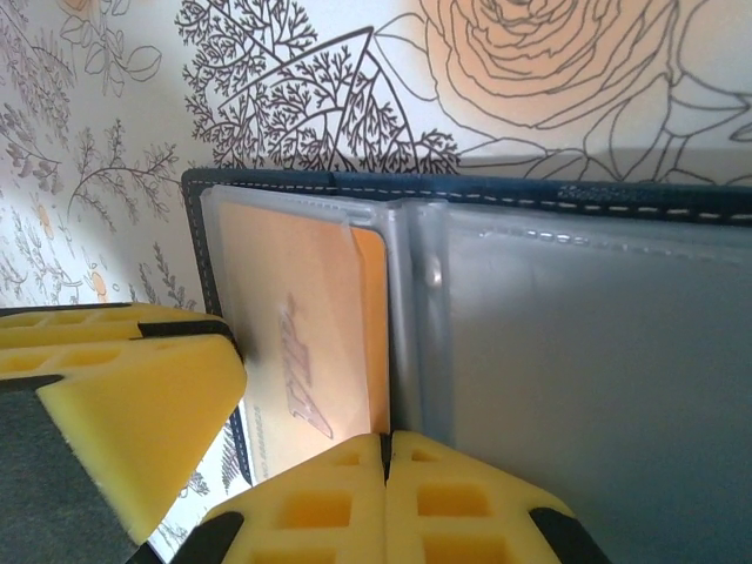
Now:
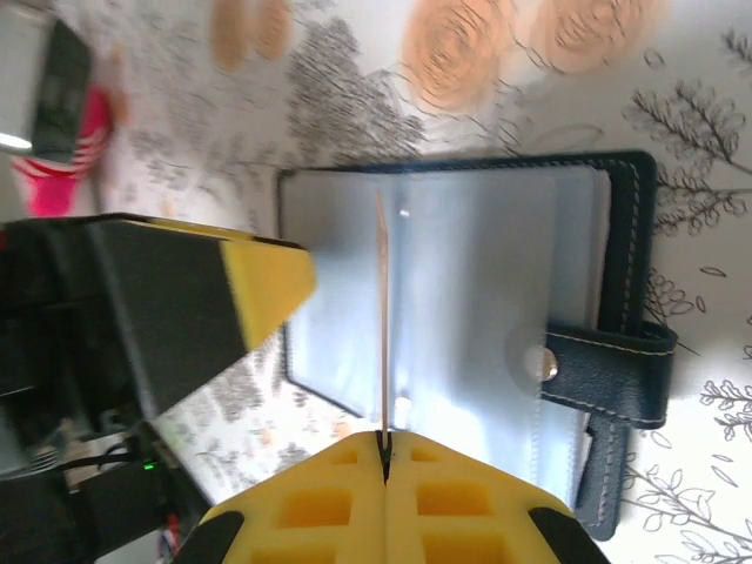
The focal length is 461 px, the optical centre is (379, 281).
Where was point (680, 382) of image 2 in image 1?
out of view
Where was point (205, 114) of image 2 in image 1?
[61, 82]
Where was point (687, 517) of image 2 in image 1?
out of view
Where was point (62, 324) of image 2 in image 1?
out of view
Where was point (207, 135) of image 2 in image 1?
[71, 117]
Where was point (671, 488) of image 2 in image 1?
out of view
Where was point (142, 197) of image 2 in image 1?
[7, 193]
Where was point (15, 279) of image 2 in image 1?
out of view
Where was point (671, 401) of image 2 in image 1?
out of view
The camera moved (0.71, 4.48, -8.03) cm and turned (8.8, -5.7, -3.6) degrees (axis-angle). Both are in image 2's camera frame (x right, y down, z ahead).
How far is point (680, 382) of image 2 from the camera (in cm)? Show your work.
In image 1: out of view, so can't triangulate
Depth by eye ≈ 11.1 cm
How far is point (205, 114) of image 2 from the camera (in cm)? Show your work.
In image 1: (61, 82)
Lens distortion: small
Corrected for the turn = (61, 82) rotated by (-8.8, 5.7, 3.6) degrees = (148, 154)
Shift in x = 148 - 205 = -57 px
Pixels from centre = 148 - 379 = -231 px
Depth = (focal length * move right - pixels from centre * move ahead) / shift = (461 * 0.71 - (-231) * (-8.03)) / (-57) = (327.31 - 1854.93) / (-57) = -1527.62 / (-57) = 26.8 cm
